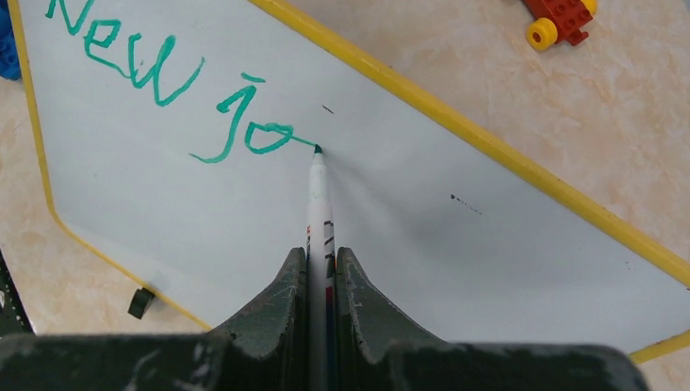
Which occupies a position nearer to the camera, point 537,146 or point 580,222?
point 580,222

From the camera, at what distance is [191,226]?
0.262m

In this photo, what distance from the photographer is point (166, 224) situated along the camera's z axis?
27.2cm

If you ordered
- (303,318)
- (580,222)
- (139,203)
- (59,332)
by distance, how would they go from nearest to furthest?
(303,318)
(580,222)
(139,203)
(59,332)

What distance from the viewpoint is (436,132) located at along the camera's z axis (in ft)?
0.516

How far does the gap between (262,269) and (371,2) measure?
28.7 centimetres

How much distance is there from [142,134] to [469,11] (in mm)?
330

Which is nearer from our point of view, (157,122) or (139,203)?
(157,122)

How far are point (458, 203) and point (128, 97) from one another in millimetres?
178

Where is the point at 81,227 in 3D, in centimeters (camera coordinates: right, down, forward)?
(-21.6, 2.6, 32.7)

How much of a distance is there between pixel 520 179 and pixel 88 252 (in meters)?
0.372

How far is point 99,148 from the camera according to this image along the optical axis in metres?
0.252

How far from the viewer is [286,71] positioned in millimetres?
168

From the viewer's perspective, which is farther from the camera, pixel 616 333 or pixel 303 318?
pixel 616 333

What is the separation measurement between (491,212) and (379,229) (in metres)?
0.054

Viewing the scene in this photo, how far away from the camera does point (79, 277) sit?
1.191 feet

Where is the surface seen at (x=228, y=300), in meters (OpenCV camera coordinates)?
(-0.087, 0.078, 0.302)

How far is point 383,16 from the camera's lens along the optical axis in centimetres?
39.9

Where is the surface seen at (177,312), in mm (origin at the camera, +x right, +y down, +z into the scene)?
(-152, 106, 364)

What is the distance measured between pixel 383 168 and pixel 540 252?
7.4 centimetres

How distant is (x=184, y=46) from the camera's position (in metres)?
0.181

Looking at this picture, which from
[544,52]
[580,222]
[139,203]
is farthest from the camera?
[544,52]

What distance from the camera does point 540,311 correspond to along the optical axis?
18.8 centimetres
